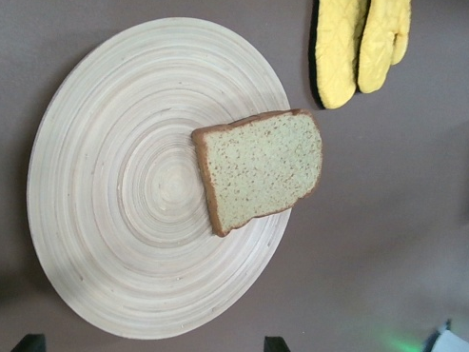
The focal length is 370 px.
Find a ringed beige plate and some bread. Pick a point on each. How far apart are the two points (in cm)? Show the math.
Ringed beige plate: at (129, 251), depth ≈ 34.9 cm
Bread: at (260, 162), depth ≈ 38.7 cm
Offset across the image ≈ 15.9 cm
Depth offset = 38.7 − 34.9 = 3.8 cm
Total distance = √(offset across the image² + depth offset²) = √(15.9² + 3.8²) = 16.3 cm
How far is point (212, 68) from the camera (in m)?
0.348
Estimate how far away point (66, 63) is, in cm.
29.7
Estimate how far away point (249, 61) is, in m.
0.361
